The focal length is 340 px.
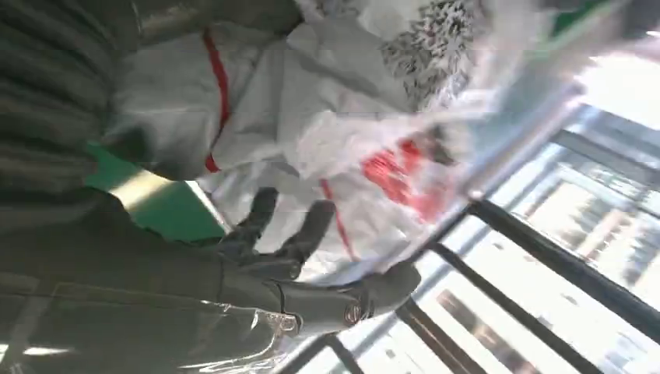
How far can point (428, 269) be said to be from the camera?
102.73 inches

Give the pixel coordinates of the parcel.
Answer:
[335,117]
